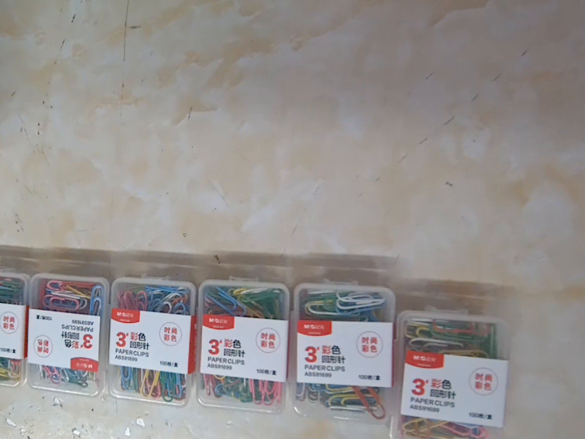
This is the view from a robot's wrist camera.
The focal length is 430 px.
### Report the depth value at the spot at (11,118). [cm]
about 26.0 cm

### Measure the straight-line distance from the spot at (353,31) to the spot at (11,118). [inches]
about 8.8 in

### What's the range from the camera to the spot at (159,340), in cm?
about 23.8 cm

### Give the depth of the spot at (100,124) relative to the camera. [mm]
about 267 mm

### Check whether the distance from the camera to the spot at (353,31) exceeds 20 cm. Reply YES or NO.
YES

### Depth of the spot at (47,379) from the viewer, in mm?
about 231 mm

